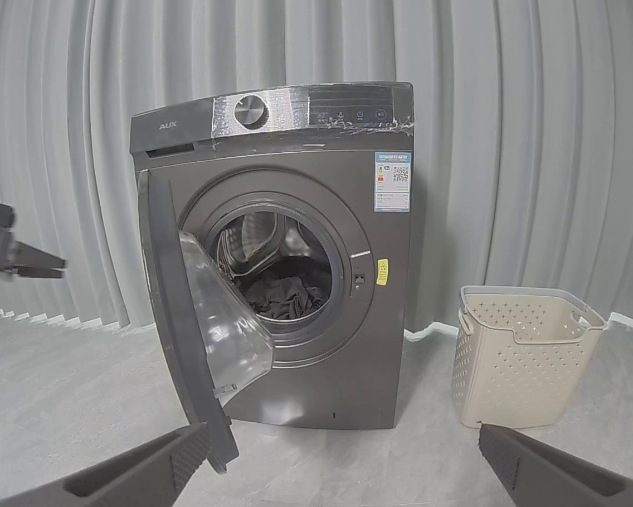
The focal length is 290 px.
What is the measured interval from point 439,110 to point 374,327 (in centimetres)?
82.3

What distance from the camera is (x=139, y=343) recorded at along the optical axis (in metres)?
1.221

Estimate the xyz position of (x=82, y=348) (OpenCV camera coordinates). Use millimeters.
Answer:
(-1166, 438, 1157)

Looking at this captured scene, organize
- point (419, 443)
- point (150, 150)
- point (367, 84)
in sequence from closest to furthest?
1. point (367, 84)
2. point (150, 150)
3. point (419, 443)

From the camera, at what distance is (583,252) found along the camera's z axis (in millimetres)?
991

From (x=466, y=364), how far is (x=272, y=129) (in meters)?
0.733

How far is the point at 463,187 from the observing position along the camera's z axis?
1.037m

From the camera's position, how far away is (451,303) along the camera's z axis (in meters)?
1.169

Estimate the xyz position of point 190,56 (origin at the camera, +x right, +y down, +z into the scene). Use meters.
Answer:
(-0.513, -0.796, 1.005)

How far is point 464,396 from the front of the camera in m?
0.682

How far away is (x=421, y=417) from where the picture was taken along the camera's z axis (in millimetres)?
746

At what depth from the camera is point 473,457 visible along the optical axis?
58.1 cm

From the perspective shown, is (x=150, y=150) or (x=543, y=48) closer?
(x=150, y=150)

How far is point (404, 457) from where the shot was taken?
618mm

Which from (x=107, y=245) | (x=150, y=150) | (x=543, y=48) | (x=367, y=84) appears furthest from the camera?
(x=107, y=245)

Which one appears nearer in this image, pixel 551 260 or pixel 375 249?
pixel 375 249

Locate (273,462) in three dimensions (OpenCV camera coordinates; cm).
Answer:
(-12.1, 53.7, 63.6)

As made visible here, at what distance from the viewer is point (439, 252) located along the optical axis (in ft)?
3.646

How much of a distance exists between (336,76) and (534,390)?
3.849 feet

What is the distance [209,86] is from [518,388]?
55.40 inches

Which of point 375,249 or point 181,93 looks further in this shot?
point 181,93

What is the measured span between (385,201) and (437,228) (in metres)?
0.637

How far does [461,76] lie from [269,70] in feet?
2.286
